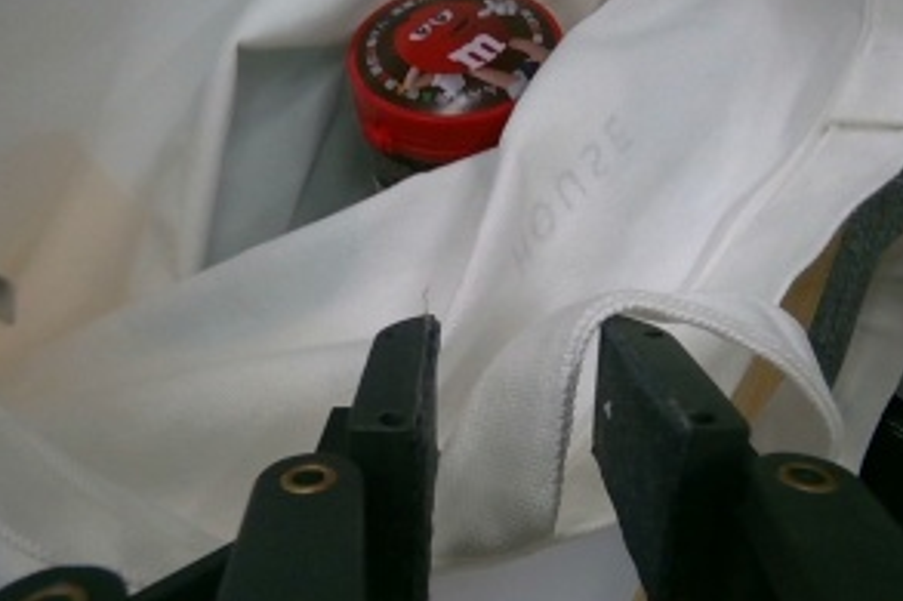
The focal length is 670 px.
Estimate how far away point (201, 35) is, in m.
0.214
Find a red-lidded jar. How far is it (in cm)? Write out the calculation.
Position in the image: (451, 47)
Edges: (356, 104), (558, 30)
Apparent size = √((558 − 356)² + (104 − 30)²) = 215 px
Actual size ≈ 6.4 cm
Depth = focal length × actual size ÷ apparent size = 670 × 6.4 ÷ 215 = 19.9 cm
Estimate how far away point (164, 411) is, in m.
0.167
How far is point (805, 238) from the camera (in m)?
0.149
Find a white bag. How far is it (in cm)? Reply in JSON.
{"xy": [152, 171], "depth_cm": 21.1}
